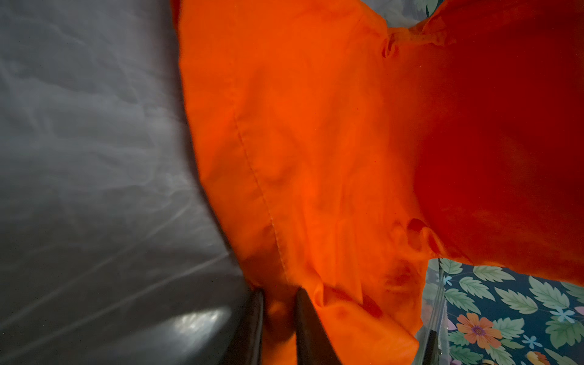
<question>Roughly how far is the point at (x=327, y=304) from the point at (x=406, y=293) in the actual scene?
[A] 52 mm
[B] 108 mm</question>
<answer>[B] 108 mm</answer>
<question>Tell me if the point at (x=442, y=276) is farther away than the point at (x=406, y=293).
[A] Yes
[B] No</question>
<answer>[A] Yes</answer>
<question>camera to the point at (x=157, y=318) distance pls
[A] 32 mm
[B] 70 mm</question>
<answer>[B] 70 mm</answer>
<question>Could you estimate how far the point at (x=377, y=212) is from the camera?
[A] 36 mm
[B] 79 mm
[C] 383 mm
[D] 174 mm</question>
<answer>[D] 174 mm</answer>
